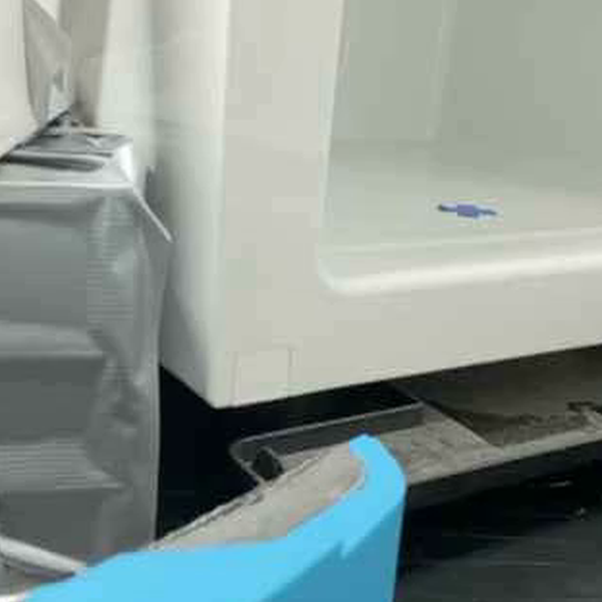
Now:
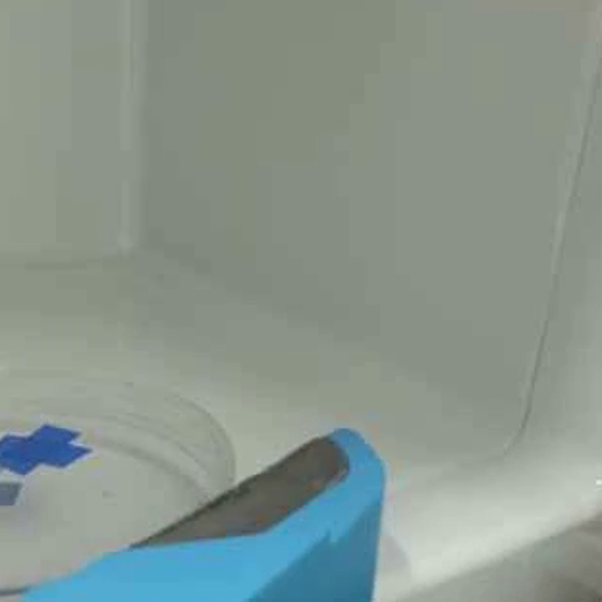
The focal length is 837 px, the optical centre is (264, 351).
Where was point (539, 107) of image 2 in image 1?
out of view
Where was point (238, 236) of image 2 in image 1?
[566, 95]
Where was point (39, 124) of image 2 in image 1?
[416, 24]
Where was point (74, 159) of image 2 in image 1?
[433, 50]
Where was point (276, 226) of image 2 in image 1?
out of view
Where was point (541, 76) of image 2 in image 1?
out of view
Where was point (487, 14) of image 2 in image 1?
out of view
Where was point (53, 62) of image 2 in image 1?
out of view
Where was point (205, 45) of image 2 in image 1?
out of view
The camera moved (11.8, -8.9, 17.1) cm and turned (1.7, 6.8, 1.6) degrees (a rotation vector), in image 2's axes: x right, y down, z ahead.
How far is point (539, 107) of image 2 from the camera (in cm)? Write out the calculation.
Same point in image 1: out of view, so can't triangulate
Depth ≈ 22.1 cm
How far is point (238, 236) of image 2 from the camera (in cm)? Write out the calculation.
Same point in image 1: (566, 95)
Lens distortion: small
Without the rotation = (566, 95) rotated by (-1.7, -6.8, -1.6) degrees = (449, 123)
Disparity in x = 449 - 238 = 211 px
Pixels from centre = 449 - 264 = 185 px
Depth = (focal length · move right - pixels from centre · move ahead) / disparity = (837 · 11.8 - 185 · 17.1) / 211 = (9876.6 - 3163.5) / 211 = 6713.1 / 211 = 31.8 cm
